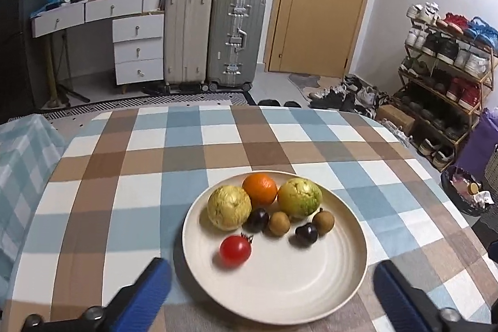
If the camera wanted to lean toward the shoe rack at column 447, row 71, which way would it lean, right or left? right
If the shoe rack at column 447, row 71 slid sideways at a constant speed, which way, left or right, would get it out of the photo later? left
